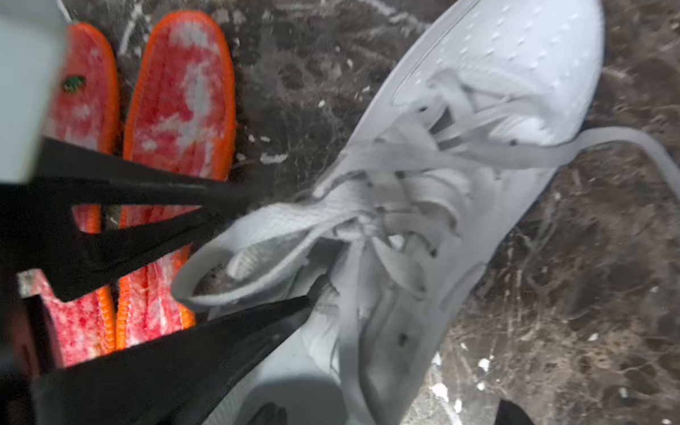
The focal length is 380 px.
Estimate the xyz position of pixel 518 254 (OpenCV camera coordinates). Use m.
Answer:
(0.097, 0.021, 0.198)

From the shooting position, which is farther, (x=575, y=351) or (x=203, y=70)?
(x=203, y=70)

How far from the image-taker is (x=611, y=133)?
188 mm

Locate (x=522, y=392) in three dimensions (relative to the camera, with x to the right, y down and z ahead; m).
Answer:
(0.095, 0.087, 0.191)

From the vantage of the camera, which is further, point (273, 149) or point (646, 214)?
point (273, 149)

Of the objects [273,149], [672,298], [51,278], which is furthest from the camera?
[273,149]

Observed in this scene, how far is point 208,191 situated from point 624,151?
205 millimetres

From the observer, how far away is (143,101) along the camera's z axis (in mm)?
268

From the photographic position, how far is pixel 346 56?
0.239 m

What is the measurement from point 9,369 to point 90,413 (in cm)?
2.0

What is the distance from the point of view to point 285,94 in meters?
0.249

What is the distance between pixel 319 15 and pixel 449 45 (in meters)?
0.112

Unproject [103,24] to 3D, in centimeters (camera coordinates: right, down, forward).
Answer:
(-16.9, -12.8, 29.9)

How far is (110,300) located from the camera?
10.24 inches

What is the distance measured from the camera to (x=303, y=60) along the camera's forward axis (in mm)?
247

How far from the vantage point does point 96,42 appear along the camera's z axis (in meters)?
0.289

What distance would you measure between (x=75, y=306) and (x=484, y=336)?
0.803 feet

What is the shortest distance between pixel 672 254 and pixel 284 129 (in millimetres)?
224

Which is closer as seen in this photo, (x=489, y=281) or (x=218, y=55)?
(x=489, y=281)

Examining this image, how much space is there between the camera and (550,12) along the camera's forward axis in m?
0.153

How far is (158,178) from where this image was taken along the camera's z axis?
14.6cm

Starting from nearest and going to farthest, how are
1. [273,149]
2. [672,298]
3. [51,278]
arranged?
[51,278], [672,298], [273,149]

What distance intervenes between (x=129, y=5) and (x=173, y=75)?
0.074m
